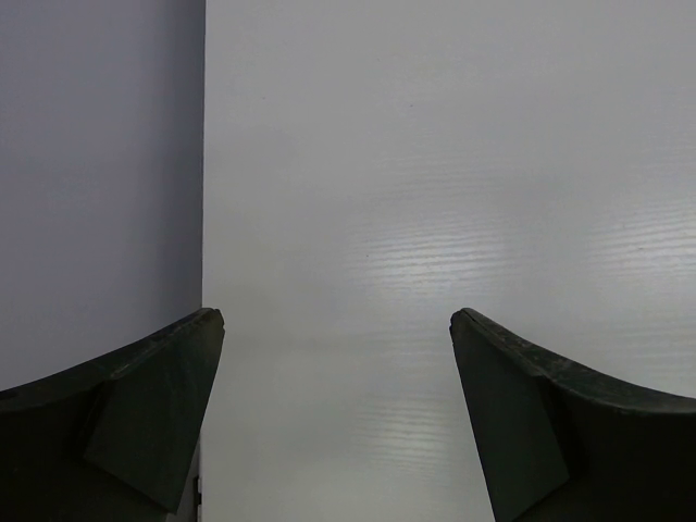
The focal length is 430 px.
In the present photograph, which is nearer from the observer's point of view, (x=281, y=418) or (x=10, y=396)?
(x=10, y=396)

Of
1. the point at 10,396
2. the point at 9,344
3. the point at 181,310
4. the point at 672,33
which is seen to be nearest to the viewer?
the point at 10,396

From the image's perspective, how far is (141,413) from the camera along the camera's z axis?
9.5 cm

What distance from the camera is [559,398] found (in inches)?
2.86

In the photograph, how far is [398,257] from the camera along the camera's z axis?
273 mm

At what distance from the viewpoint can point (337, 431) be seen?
273 mm

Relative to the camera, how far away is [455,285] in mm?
262

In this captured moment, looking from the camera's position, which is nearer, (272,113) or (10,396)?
(10,396)

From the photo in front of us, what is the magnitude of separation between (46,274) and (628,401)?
1.333 ft

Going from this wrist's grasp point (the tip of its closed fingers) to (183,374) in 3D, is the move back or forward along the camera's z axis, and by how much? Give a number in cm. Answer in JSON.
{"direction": "back", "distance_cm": 3.3}

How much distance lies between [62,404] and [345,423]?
0.22 m

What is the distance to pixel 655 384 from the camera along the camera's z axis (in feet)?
0.75

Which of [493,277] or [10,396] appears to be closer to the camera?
[10,396]

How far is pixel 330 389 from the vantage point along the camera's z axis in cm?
27.7

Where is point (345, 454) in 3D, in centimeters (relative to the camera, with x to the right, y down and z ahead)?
(-0.4, 11.9, 27.1)

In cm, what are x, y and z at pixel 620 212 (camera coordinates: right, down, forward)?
(15.4, -3.1, 24.1)

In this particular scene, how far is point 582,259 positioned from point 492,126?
97 millimetres

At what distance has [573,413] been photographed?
0.07m

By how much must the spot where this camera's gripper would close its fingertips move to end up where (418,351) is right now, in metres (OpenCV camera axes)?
(0.048, 0.036, 0.115)

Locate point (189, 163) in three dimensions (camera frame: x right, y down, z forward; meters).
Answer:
(-0.124, -0.079, 0.325)

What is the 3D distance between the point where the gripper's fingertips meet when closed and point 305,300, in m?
0.14

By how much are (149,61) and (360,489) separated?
1.150ft

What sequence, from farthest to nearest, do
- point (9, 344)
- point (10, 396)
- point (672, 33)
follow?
point (9, 344)
point (672, 33)
point (10, 396)

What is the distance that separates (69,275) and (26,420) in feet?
1.09

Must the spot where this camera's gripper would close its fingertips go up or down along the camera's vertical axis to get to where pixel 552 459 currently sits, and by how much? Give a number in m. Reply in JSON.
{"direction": "down", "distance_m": 0.018}

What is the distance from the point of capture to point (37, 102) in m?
0.35

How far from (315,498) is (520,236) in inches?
8.26
